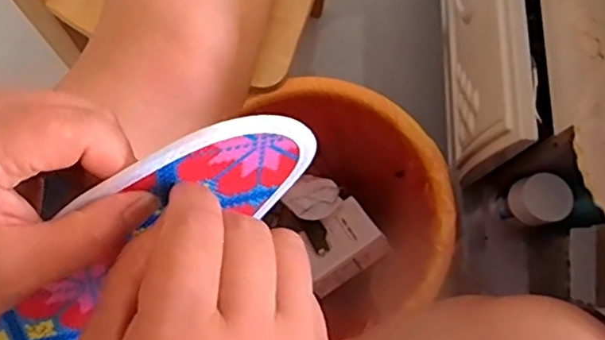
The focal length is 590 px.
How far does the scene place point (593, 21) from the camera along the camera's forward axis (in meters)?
0.385

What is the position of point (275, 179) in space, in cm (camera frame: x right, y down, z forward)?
(-1.2, 0.4, 26.0)

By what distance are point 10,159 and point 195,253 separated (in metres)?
0.076

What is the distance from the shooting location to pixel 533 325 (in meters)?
0.321

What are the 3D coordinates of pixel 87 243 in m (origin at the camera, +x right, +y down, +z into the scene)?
(-0.079, 0.026, 0.214)

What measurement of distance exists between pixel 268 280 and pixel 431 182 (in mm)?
387

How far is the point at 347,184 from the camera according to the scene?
2.338ft

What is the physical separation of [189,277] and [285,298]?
36mm

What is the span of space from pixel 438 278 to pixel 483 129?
0.159m

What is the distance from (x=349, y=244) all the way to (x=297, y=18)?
0.259m

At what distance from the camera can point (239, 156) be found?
0.770 ft

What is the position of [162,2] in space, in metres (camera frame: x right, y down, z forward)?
(-0.108, -0.128, 0.435)

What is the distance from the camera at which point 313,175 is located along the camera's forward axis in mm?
708

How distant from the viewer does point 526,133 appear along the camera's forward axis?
0.522 meters

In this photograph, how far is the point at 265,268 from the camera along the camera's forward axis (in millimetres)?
201

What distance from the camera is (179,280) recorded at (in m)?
0.183

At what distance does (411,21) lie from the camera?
1.082 meters

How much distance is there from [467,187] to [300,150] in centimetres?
51.4
